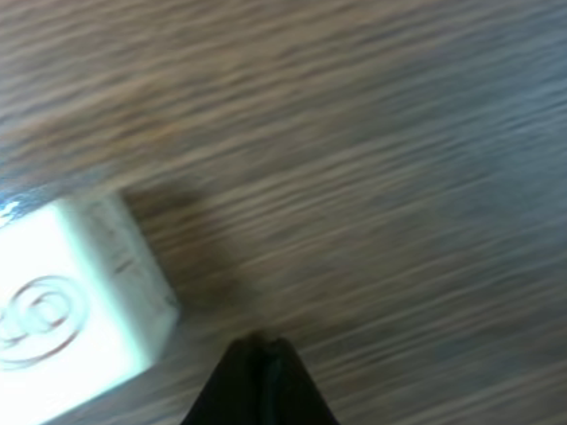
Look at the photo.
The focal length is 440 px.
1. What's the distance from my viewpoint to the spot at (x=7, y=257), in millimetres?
64 millimetres, roughly.
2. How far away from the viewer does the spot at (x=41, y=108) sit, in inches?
About 3.6 inches.
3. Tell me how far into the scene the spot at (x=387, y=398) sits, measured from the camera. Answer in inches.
The spot at (x=387, y=398) sits about 4.1 inches away.
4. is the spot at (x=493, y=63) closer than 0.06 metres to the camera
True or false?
false
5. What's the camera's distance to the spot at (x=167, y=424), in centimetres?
Close to 9.9 centimetres.
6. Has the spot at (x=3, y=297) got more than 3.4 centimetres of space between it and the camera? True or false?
true
